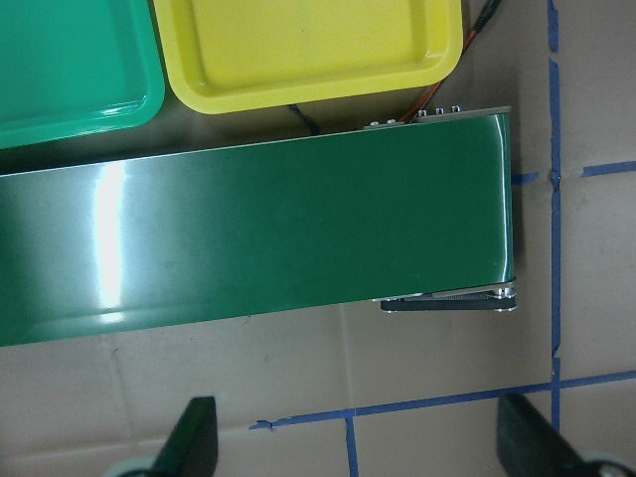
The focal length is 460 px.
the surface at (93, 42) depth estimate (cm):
42.0
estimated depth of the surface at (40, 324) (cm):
40.4
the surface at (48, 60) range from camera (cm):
42.2
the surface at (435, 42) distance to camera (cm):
42.4
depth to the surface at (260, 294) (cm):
40.9
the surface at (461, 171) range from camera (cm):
39.2
